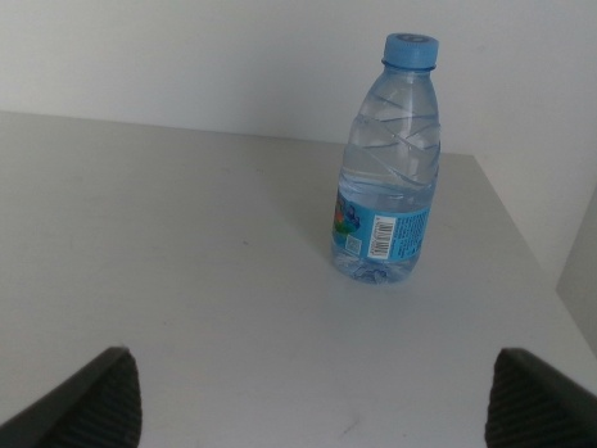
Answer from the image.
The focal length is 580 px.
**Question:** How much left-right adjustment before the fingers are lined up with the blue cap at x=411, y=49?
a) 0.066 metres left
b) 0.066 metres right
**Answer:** b)

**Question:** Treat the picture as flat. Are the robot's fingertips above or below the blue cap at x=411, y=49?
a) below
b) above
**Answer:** a)

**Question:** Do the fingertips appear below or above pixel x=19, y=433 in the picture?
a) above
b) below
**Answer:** a)

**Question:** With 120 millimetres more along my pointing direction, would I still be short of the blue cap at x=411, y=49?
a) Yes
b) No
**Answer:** a)

